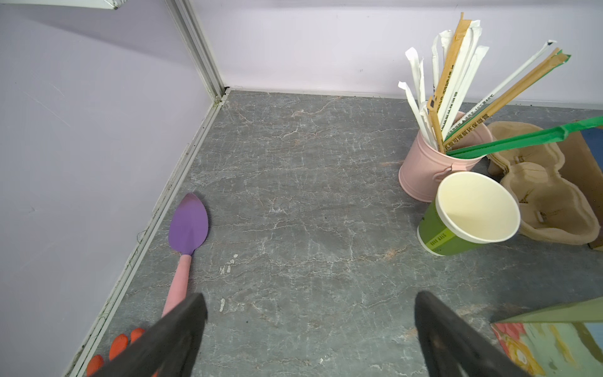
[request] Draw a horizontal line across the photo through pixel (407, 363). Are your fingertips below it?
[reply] No.
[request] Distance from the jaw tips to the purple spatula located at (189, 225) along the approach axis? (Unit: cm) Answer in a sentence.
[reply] Only counting the approach direction, the purple spatula located at (189, 225) is forward of the fingertip plane by 25.6 cm.
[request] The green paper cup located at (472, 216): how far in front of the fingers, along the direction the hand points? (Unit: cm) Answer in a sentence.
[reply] Along where the gripper points, the separation between its tips and the green paper cup located at (472, 216) is 19.1 cm.
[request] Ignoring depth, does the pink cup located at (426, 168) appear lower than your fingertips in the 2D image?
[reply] No.
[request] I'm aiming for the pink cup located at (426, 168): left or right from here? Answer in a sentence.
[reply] The pink cup located at (426, 168) lies to the gripper's right.
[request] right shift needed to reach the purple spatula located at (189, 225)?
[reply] no
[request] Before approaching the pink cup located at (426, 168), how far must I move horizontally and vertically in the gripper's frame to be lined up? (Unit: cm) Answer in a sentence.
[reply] To line the gripper up with the pink cup located at (426, 168) in its own frame, it should move 18.9 cm right and 3.5 cm down.
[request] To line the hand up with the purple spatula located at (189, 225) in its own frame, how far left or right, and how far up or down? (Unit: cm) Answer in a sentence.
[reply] To center the purple spatula located at (189, 225) on the tool axis, the gripper moves 20.7 cm left and 14.6 cm down.
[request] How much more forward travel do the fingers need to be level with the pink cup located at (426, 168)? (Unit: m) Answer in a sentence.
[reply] For the fingertips to be even with the pink cup located at (426, 168), the arm must advance 0.239 m.
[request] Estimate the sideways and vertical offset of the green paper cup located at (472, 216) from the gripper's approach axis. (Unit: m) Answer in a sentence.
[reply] The sideways and vertical offset from the gripper's axis to the green paper cup located at (472, 216) is 0.244 m right and 0.086 m down.
